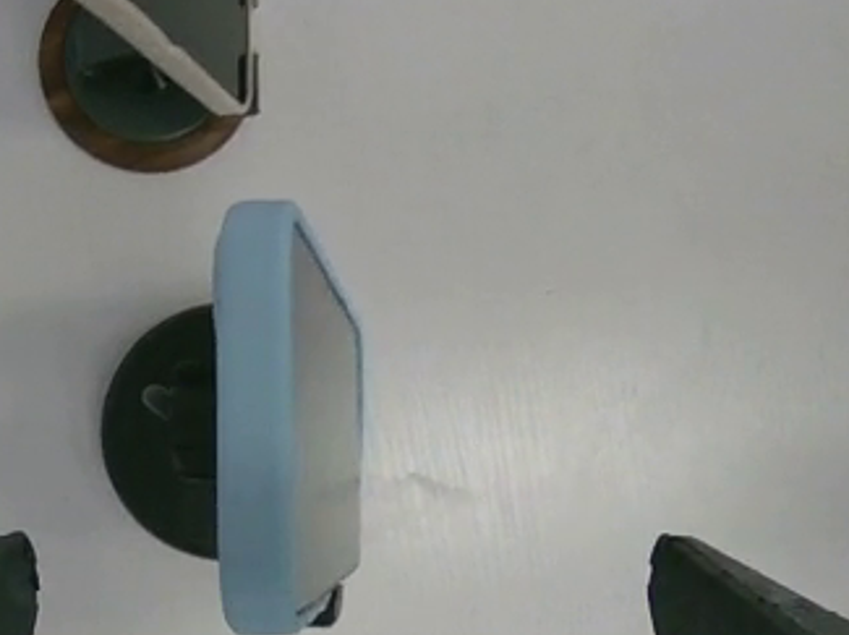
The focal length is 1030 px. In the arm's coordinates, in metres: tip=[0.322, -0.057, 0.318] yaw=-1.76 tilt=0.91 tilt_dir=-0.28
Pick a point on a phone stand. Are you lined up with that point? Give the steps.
Phone stand: pixel (118, 108)
Going straight down, the gripper lands at: (270, 491)
Error right in the image ~ -0.065 m
Error up in the image ~ 0.165 m
Image right, in the arm's axes = (cos(yaw), sin(yaw)) = (cos(-1.76), sin(-1.76)) = (-0.188, -0.982)
Image up, in the arm's axes = (-sin(yaw), cos(yaw)) = (0.982, -0.188)
Move = error right * image right + error up * image up = -0.065 * (-0.188, -0.982) + 0.165 * (0.982, -0.188) = (0.174, 0.033) m
New position = tip + move = (0.322, -0.057) + (0.174, 0.033) = (0.496, -0.024) m
Length of the move = sqrt(0.174**2 + 0.033**2) = 0.177 m
Lined up (within 0.02 m)? 0.177 >= 0.02, so no
